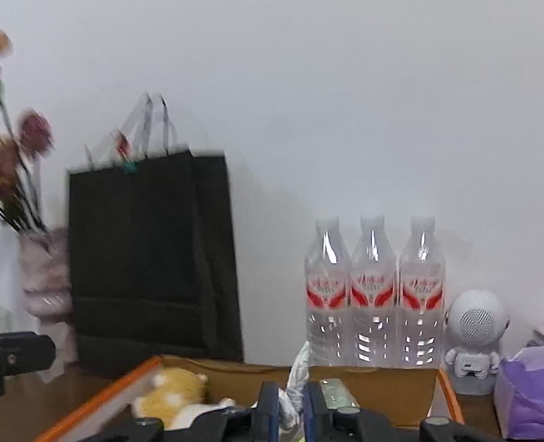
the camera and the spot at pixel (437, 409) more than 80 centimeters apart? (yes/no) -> No.
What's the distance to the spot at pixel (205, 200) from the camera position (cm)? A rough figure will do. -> 55
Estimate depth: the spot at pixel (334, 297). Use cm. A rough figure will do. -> 52
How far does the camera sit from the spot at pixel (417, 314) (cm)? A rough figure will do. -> 48
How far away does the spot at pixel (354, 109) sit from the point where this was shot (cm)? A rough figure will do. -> 56
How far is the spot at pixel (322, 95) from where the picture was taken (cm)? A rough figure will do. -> 57
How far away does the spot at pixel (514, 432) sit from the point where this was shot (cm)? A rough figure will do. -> 32
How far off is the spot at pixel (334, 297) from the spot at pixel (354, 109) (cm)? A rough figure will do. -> 26
